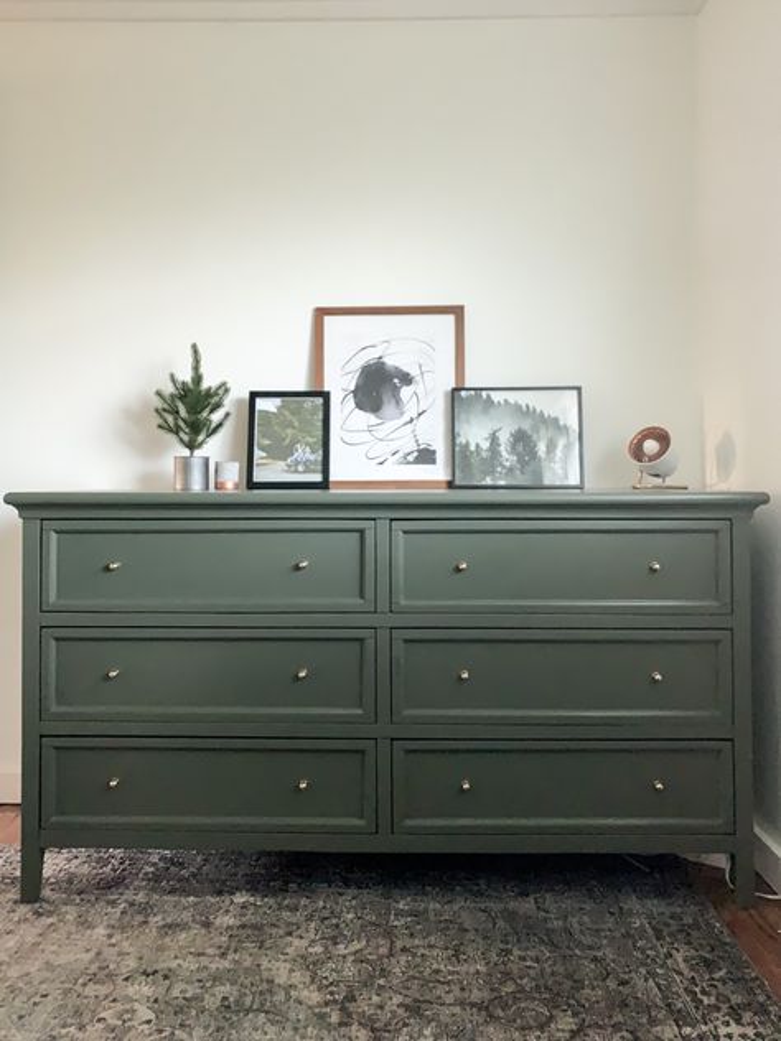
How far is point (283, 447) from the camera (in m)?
2.38
